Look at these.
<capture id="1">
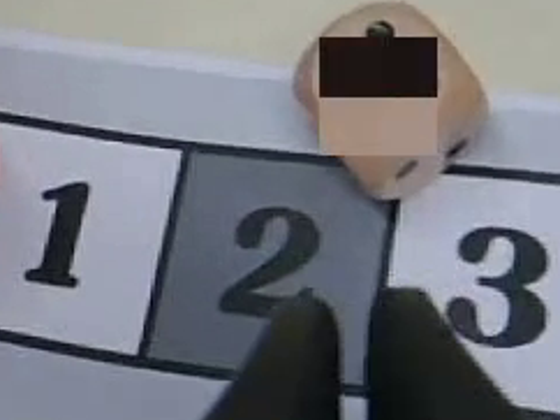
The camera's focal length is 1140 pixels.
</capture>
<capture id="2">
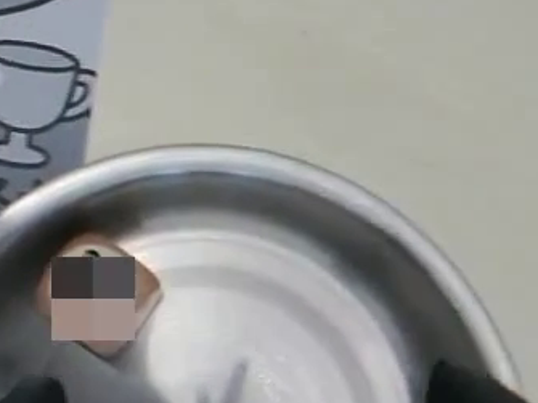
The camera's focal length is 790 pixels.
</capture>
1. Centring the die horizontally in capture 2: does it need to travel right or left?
right
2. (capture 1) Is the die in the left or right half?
right
